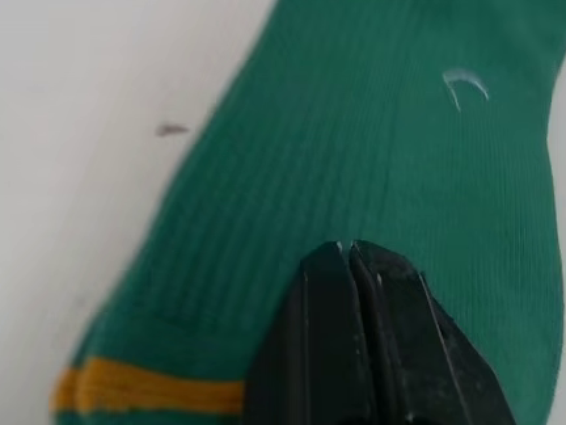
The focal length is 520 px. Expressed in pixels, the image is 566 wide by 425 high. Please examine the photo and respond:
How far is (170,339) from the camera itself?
8.0 cm

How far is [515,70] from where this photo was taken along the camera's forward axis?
145 millimetres

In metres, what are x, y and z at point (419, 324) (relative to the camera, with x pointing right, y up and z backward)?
(0.018, -0.015, -0.067)

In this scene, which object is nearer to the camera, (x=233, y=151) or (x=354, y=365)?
(x=354, y=365)

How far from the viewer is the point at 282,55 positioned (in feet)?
0.382

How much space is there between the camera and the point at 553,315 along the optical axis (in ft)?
0.390

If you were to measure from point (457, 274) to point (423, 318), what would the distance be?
1.89 inches

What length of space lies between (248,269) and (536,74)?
0.369 feet

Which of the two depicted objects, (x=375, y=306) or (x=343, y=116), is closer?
(x=375, y=306)

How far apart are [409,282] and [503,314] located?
0.051 meters

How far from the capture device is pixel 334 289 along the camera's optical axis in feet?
0.235

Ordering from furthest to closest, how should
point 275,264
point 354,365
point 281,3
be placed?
point 281,3, point 275,264, point 354,365

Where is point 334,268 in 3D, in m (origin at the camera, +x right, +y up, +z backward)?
(0.008, -0.008, -0.076)

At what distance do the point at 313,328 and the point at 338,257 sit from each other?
1.6cm

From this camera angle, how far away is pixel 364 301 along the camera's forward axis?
70 millimetres

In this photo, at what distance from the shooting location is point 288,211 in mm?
96

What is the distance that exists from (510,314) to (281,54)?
0.078m

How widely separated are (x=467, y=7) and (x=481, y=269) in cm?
7.2

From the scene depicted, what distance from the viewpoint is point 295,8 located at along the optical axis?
123mm

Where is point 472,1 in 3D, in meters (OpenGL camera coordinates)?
(0.051, 0.057, -0.137)

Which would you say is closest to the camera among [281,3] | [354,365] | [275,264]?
[354,365]

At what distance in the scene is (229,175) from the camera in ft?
0.319
